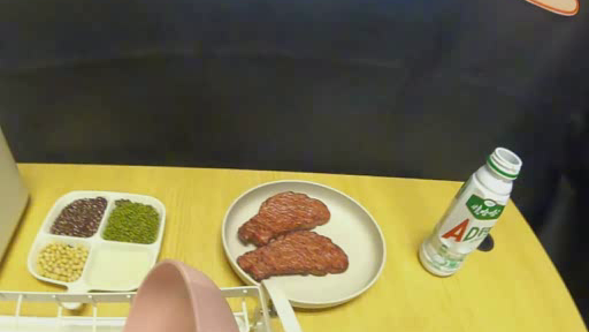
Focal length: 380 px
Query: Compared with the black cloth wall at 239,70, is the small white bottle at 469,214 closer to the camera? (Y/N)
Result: Y.
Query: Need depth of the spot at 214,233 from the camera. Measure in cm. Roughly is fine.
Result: Looks like 47 cm.
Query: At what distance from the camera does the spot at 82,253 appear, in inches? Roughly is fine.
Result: That's 15 in.
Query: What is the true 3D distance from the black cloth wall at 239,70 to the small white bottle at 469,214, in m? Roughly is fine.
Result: roughly 0.38 m
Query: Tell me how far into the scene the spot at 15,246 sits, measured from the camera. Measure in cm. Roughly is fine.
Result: The depth is 38 cm.
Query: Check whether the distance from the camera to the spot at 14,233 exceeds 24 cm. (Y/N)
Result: Y.
